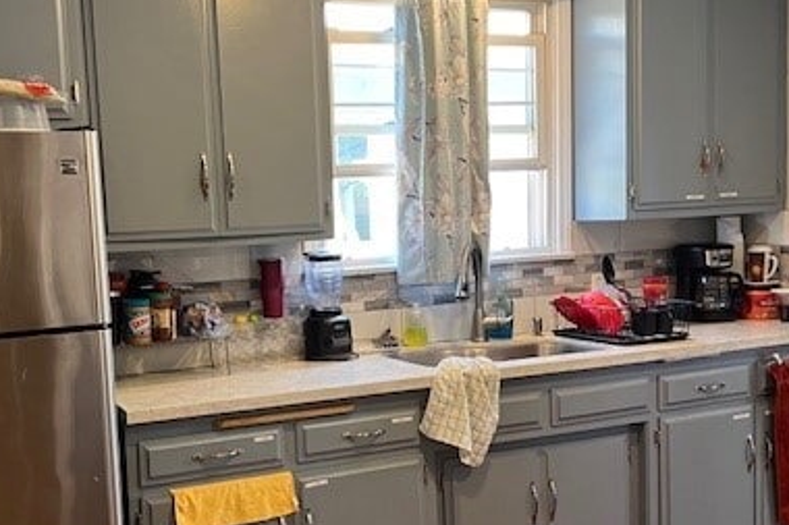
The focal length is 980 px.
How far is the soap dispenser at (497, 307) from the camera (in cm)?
375.4
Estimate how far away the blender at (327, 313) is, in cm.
338.5
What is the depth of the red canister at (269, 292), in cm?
335.9
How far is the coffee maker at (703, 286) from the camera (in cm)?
402.7
